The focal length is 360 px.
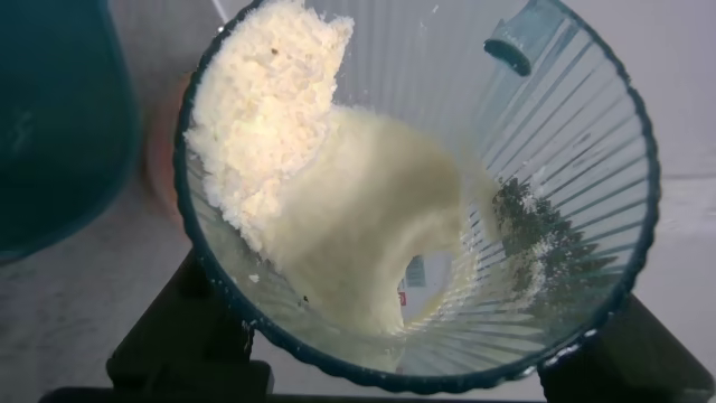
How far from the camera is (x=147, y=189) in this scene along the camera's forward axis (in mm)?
280

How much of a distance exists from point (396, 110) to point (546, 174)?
0.05 metres

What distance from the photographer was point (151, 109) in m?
0.28

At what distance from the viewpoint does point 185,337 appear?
70mm

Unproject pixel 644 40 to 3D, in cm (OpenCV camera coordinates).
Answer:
(29.0, -16.4, 35.9)

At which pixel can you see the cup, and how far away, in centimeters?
[559,146], 9.6 centimeters

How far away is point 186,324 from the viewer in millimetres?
72

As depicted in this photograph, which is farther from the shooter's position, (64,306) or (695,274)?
(695,274)

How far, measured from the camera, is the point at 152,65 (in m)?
0.29

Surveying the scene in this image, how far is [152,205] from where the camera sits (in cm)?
28.4

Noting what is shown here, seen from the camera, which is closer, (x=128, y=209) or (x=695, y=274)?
(x=128, y=209)

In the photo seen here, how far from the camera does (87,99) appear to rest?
17.9 cm

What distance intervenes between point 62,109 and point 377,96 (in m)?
0.17

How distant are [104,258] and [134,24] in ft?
0.59

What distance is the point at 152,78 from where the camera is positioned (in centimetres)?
28.8

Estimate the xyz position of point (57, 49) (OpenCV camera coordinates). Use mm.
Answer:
(-145, -76, 176)

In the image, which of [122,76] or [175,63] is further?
[175,63]
